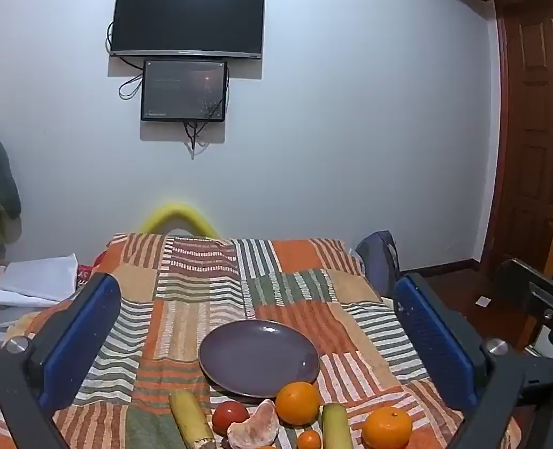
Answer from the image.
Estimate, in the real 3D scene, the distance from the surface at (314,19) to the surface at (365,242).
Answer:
Around 1.22 m.
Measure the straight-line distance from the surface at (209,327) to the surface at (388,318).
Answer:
My estimate is 0.36 m.
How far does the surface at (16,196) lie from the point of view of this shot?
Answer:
Somewhere near 1.27 m.
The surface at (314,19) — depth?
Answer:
The camera is 1.45 m from the surface at (314,19).
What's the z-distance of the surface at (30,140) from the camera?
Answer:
That's 1.28 m.
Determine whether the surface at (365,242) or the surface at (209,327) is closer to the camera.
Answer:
The surface at (209,327), it seems.
